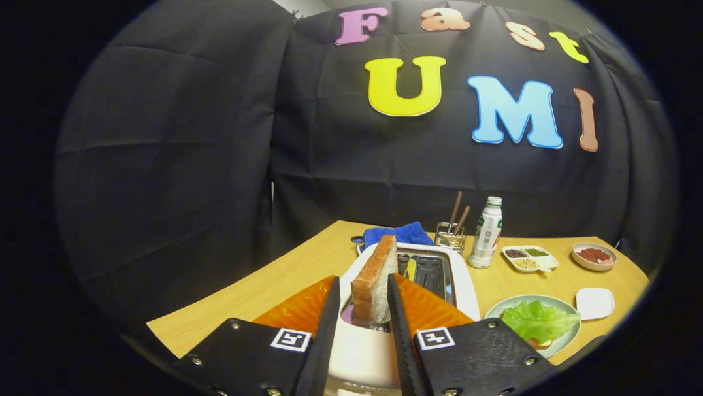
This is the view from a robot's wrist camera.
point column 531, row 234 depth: 57.2 cm.
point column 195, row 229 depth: 65.2 cm.
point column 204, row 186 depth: 68.0 cm.
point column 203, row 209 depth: 68.6 cm.
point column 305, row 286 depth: 41.1 cm.
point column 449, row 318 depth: 7.8 cm.
